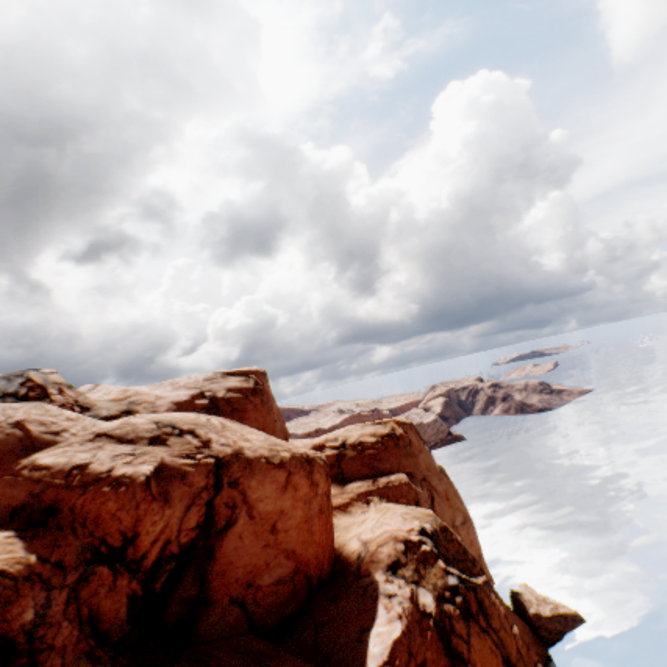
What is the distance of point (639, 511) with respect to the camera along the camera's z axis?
203 feet

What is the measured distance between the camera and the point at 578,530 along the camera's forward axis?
61334 mm

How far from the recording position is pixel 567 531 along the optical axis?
61.7m

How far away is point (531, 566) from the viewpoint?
5602 cm

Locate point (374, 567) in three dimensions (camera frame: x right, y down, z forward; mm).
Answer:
(2557, 13850, 30385)

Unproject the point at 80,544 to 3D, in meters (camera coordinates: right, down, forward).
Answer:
(-10.94, 9.20, 23.39)

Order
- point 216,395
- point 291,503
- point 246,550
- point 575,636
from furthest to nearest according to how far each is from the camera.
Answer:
point 575,636 > point 216,395 > point 291,503 > point 246,550

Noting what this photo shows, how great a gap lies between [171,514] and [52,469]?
5.98 m

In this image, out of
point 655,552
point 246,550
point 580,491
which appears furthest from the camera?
point 580,491

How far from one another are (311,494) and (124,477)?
11.6 m

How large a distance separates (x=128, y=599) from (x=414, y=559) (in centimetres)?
1556

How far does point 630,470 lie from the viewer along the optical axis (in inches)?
2998

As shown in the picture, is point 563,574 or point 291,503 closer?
point 291,503

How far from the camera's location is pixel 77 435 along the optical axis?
28.7 m

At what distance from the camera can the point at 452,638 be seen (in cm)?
2694

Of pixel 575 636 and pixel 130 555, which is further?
pixel 575 636

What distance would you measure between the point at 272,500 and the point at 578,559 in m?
41.8

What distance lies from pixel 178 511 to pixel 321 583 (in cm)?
1079

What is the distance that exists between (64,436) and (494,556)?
5141cm

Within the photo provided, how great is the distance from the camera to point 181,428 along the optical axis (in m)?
30.4

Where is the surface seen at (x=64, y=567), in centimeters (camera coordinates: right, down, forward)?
(-1123, 988, 2271)

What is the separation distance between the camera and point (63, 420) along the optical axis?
2911cm

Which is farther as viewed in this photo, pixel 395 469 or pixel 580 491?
pixel 580 491
